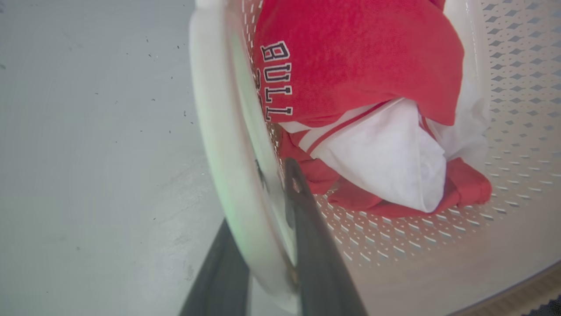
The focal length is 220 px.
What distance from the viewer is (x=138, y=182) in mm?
242

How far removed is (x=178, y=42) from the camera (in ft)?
0.726

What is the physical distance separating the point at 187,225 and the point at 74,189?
0.135m

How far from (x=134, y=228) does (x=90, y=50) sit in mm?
199

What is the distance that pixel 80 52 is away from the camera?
0.700ft

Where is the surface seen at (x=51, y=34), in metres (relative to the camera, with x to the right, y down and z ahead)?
(-0.239, -0.121, 0.207)

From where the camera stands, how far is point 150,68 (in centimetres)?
22.3

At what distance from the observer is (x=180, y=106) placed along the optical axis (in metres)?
0.234

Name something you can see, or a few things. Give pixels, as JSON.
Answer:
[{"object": "laundry basket", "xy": [504, 154]}]

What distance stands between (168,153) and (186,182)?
39 millimetres

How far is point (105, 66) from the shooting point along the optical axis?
0.218 m

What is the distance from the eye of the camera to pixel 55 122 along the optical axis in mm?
223

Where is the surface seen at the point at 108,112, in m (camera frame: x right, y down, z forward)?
(-0.186, -0.042, 0.227)

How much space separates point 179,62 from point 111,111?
9.2 centimetres

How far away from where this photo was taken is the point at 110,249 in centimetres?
24.7
